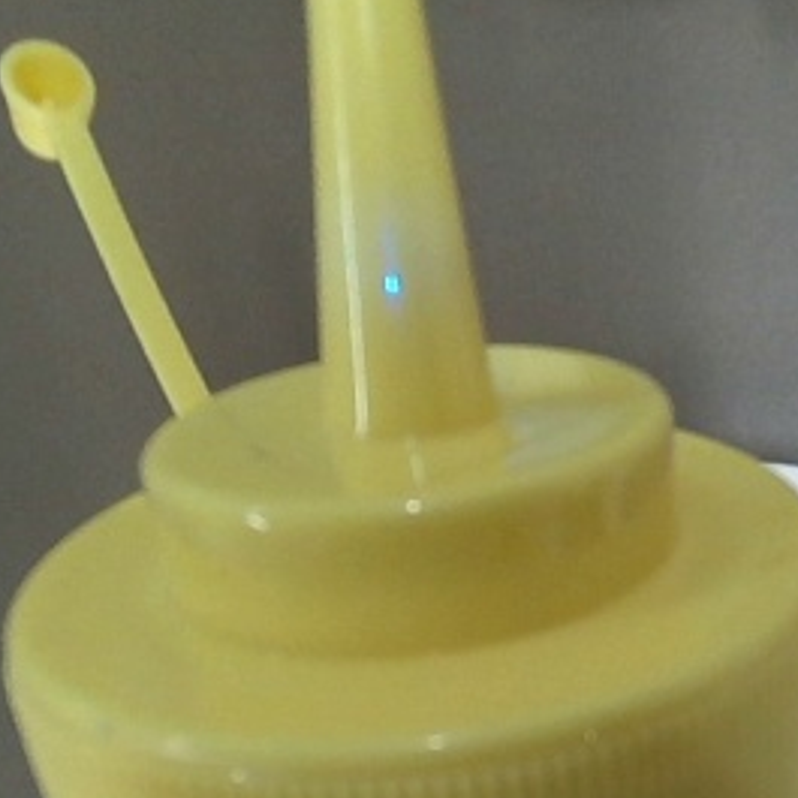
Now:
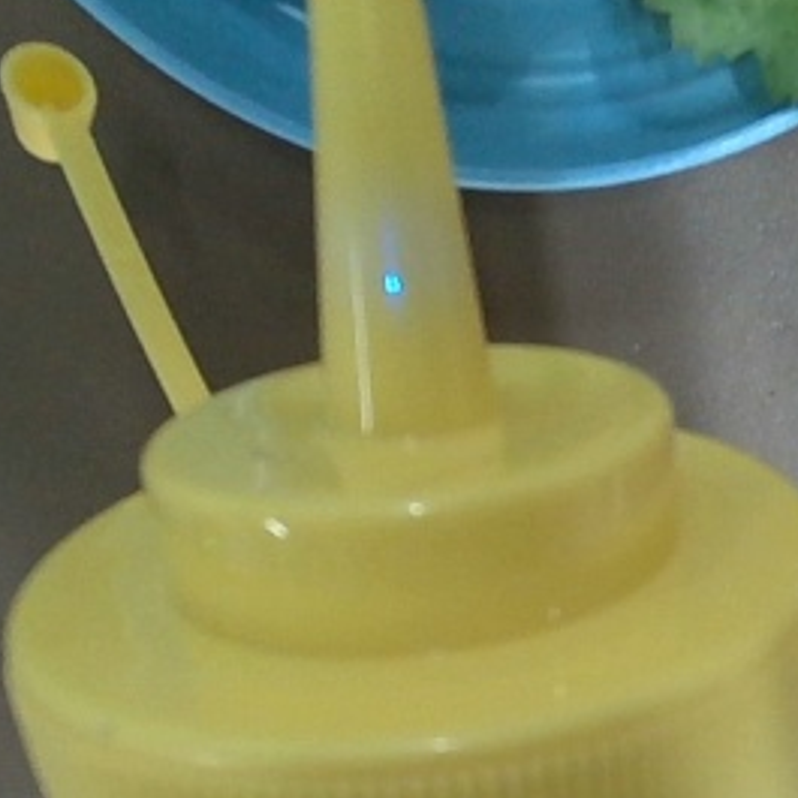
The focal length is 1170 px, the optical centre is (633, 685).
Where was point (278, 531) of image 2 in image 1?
moved
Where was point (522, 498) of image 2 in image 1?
moved
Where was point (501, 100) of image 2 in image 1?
out of view
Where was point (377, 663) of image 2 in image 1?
moved
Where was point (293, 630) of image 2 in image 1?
moved
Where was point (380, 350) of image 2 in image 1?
on the gripper
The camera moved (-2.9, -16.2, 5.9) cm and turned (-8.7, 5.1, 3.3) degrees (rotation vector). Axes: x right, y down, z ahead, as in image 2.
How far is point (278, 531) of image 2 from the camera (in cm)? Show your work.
Same point in image 1: it moved, so can't triangulate
Depth ≈ 6.7 cm
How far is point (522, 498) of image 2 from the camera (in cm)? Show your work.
Same point in image 1: it moved, so can't triangulate
Depth ≈ 7.2 cm
